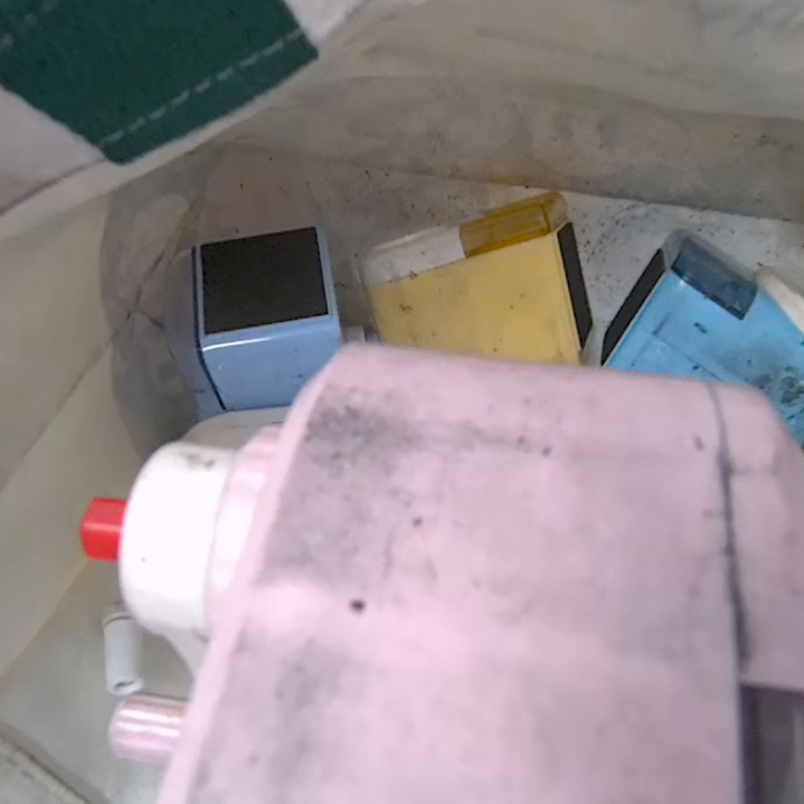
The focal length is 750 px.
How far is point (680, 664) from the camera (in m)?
0.066
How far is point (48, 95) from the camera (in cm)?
10.4
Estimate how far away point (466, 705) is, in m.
0.065
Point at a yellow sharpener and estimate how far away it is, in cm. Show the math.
Location: (475, 285)
Edge pixels: (377, 330), (580, 272)
Apparent size = sqrt((580 - 377)^2 + (330 - 272)^2) = 211 px
True size ≈ 8.0 cm
Distance from the camera = focal length * true size / apparent size = 750 * 8.0 / 211 = 28.4 cm
